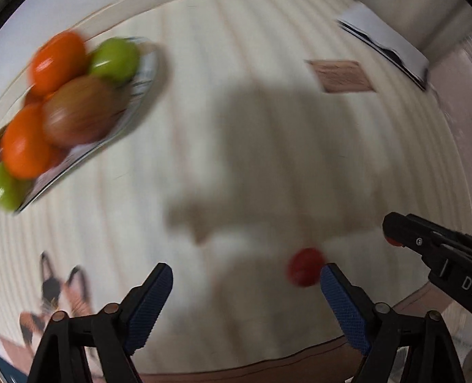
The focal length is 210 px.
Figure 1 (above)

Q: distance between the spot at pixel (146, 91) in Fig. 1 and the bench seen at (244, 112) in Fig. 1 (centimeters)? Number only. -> 9.6
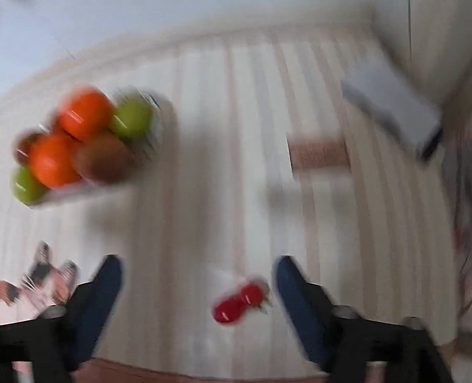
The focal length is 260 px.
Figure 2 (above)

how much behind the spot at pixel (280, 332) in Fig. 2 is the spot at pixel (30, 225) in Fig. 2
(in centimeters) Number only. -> 8.9
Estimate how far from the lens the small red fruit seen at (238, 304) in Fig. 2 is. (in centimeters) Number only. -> 24.7
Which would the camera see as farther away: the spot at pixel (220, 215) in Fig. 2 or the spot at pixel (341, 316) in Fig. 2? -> spot at pixel (220, 215) in Fig. 2
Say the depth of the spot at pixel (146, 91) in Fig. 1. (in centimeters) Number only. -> 16.6
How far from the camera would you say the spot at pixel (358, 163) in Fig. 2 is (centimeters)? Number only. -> 29.2
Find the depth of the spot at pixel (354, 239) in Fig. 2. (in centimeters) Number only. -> 26.6
